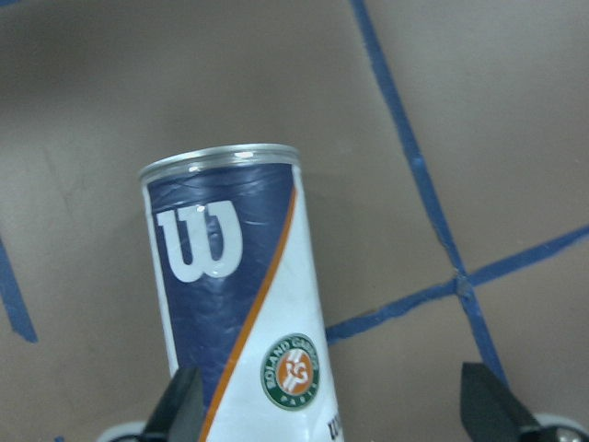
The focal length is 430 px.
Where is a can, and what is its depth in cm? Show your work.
Position in the image: (234, 304)
Opposite edges: (160, 308), (317, 290)
Apparent size = sqrt((317 - 160)**2 + (308 - 290)**2) = 158 px
Physical size ~ 6.8 cm
Distance from the camera = focal length * physical size / apparent size = 430 * 6.8 / 158 = 18.5 cm
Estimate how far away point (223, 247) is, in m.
0.171
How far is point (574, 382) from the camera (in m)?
0.261
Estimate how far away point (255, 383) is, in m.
0.171
